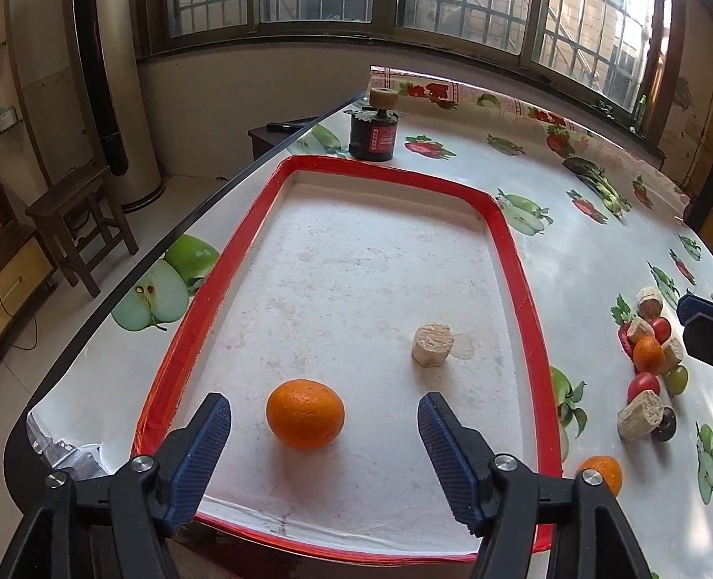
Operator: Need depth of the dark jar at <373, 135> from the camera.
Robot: ~14.3 in
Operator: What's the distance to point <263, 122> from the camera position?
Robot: ~58.3 in
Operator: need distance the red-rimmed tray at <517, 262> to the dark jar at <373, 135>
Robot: ~9.1 in
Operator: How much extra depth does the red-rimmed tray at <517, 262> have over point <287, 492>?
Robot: ~4.0 in
